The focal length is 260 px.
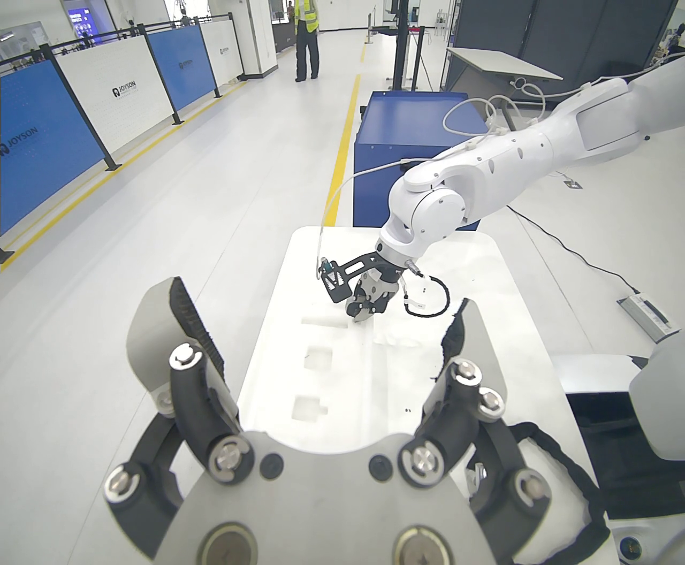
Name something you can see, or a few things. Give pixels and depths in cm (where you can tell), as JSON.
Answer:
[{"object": "chain lock", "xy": [561, 459]}, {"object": "blue cabinet", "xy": [417, 134], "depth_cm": 74.4}]

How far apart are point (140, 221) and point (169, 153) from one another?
139.4cm

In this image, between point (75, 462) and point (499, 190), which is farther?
point (75, 462)

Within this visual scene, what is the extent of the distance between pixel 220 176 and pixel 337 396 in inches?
99.92

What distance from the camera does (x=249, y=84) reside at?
4845 millimetres

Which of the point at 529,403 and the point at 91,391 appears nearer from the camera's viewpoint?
the point at 529,403

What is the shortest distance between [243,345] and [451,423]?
1279 mm

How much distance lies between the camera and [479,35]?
2889 millimetres

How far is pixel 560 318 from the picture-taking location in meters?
1.230

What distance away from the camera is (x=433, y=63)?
4.077 meters

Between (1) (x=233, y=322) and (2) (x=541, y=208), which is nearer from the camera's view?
(1) (x=233, y=322)

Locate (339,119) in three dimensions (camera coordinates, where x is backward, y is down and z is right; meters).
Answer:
(-3.208, -2.144, 0.153)

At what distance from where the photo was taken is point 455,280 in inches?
25.21

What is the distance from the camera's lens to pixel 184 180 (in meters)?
2.384

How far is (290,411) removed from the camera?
42.4 centimetres

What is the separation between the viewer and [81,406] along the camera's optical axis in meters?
1.070

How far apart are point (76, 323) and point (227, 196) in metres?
1.363

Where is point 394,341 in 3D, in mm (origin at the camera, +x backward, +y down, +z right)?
(-537, 113, 139)
